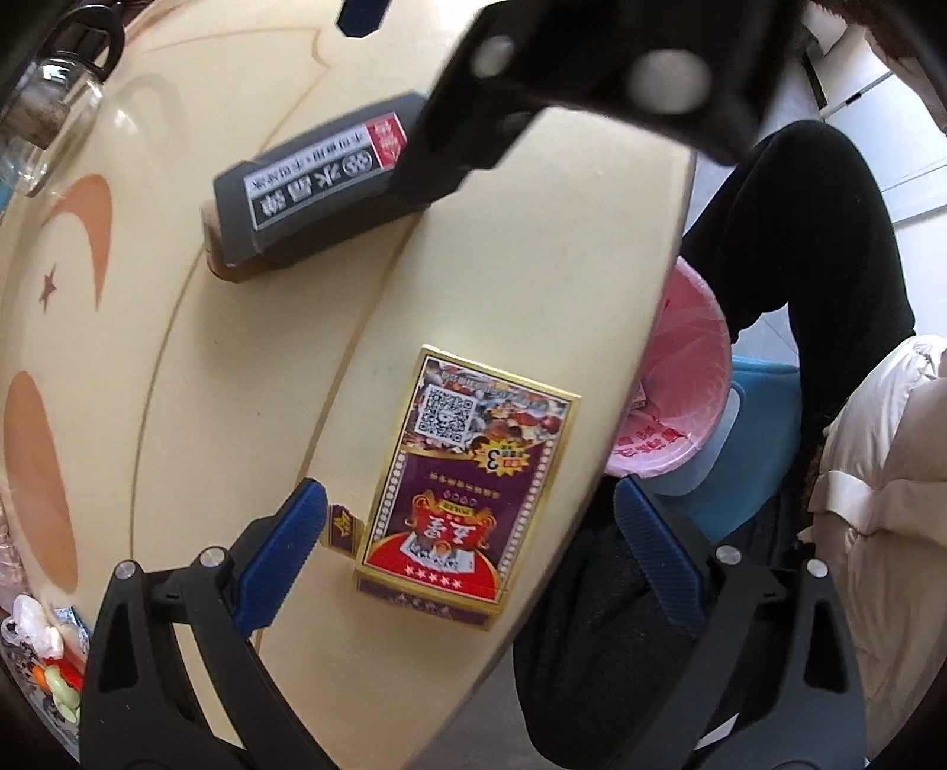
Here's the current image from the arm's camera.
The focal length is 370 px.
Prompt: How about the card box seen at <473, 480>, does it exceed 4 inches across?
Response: no

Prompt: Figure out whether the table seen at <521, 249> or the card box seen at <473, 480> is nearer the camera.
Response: card box

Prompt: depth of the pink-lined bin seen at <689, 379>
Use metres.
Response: 0.416

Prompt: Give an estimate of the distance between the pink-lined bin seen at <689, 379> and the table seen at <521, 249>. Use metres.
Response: 0.378

